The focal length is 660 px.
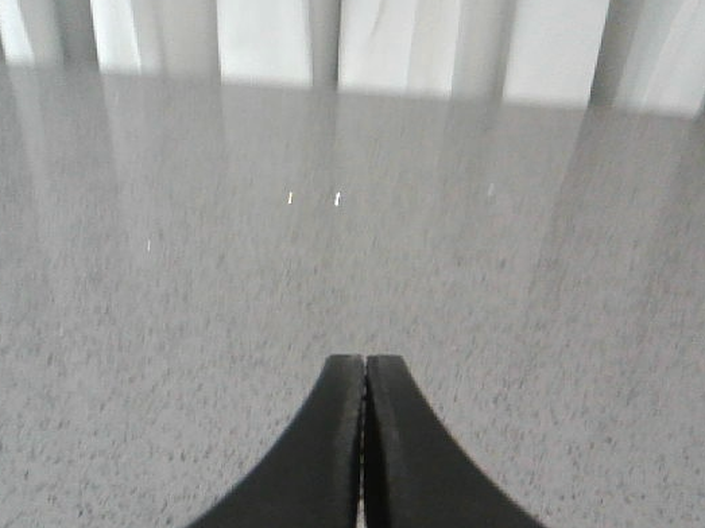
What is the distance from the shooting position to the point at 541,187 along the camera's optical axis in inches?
22.43

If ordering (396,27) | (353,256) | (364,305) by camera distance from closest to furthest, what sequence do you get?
(364,305) < (353,256) < (396,27)

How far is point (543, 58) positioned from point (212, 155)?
36.7cm

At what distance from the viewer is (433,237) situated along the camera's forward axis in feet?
1.629

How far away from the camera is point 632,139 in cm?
66.1

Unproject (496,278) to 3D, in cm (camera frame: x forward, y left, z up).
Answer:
(46.0, -10.0, -1.0)

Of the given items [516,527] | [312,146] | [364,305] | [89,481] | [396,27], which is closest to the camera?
[516,527]

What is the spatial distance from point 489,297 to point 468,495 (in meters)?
0.376

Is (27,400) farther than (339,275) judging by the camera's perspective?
No

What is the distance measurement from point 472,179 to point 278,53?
28.1 centimetres

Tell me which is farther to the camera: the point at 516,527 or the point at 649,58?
the point at 649,58

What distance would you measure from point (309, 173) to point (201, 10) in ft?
0.927

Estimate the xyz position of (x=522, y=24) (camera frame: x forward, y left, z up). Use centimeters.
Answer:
(67.9, -17.6, 24.7)

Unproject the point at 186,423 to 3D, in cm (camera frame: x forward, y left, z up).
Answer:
(34.2, 8.4, -8.1)

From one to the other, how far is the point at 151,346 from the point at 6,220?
184 mm

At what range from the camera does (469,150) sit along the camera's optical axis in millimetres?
622

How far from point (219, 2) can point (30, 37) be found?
0.693ft

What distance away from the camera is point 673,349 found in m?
0.410

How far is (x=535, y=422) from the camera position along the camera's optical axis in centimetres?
35.6

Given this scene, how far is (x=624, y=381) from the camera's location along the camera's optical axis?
38.4 cm

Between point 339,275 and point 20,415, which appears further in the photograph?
point 339,275

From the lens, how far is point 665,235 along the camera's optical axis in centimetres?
52.0

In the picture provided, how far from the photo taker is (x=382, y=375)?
10.5 centimetres
